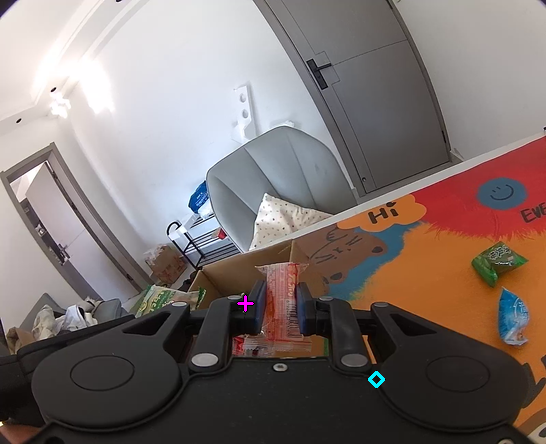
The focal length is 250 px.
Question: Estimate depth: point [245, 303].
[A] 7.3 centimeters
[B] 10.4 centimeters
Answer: B

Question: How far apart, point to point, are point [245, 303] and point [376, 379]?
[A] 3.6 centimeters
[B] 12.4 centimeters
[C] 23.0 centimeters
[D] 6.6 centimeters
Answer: D

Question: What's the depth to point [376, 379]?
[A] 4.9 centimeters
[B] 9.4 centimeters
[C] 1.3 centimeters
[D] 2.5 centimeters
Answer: A

